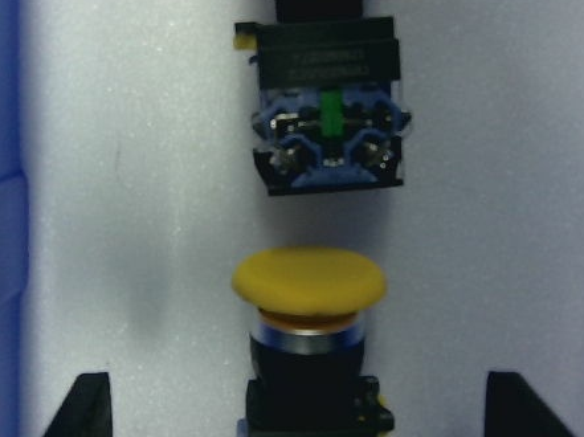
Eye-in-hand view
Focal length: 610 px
- What's the fingertip-to-target distance if the target is the yellow button seen at column 295, row 281?
- 30 mm.
